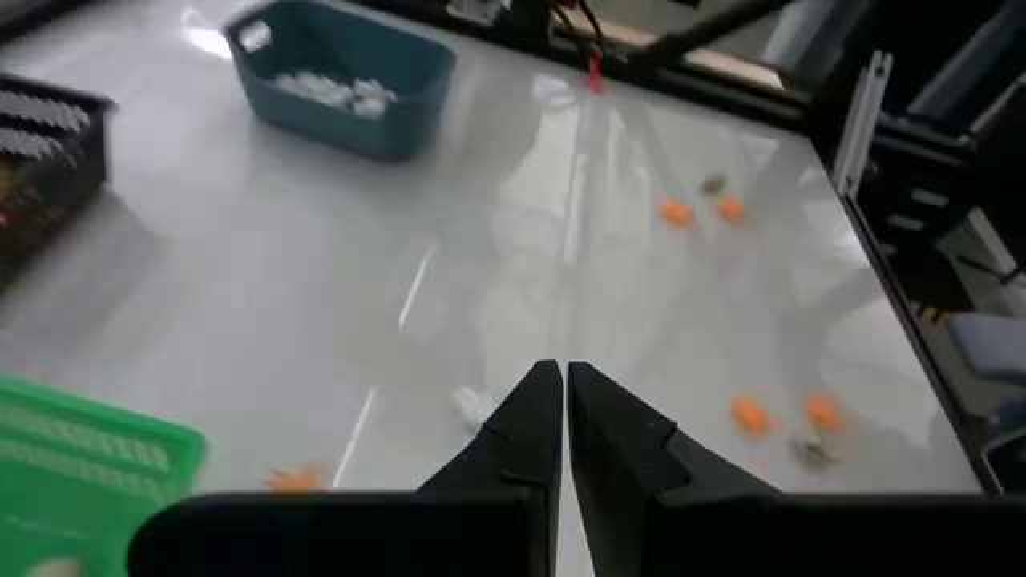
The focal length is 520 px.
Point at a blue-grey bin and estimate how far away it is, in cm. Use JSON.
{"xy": [315, 39], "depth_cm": 41.7}
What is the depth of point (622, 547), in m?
0.069
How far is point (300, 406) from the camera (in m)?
0.250
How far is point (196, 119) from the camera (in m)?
0.370
